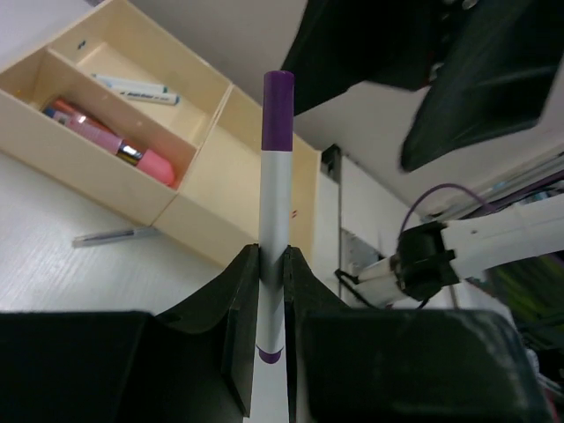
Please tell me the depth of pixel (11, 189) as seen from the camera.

around 30.5 centimetres

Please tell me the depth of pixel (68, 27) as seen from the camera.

around 33.1 centimetres

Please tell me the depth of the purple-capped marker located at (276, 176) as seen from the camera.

around 13.9 centimetres

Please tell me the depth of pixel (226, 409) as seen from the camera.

around 7.5 centimetres

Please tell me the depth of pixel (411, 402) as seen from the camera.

around 2.9 centimetres

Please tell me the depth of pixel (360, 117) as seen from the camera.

around 67.8 centimetres

